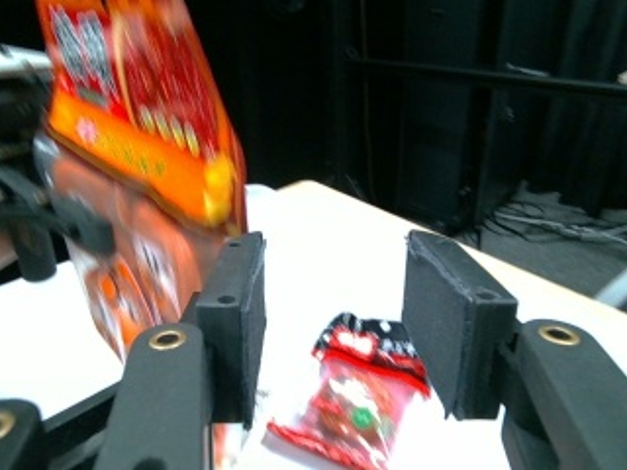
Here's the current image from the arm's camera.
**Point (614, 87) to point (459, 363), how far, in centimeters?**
113.3 cm

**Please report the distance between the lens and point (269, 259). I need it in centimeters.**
57.2 cm

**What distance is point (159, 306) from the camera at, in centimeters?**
21.7 cm

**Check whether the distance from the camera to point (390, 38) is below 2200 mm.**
Yes

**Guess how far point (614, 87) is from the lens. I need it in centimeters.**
95.0 cm

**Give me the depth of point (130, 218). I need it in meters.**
0.200 m

